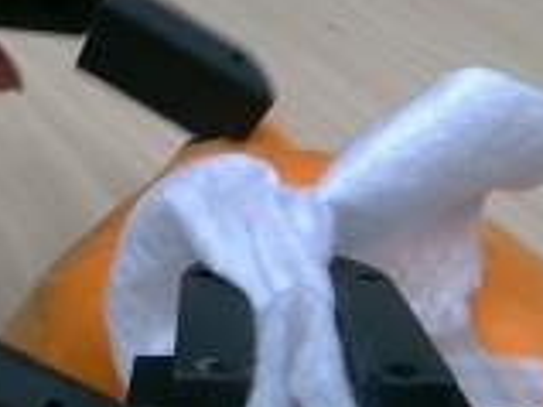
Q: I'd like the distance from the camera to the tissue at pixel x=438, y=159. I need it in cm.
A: 12.4 cm
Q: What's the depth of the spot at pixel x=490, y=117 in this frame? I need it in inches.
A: 4.8 in
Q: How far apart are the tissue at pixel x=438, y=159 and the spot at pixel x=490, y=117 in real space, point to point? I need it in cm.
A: 1.0 cm
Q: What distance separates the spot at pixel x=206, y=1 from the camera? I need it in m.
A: 0.398 m
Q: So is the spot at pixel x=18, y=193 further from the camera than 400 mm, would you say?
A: no
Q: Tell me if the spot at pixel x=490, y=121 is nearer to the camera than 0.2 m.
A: yes
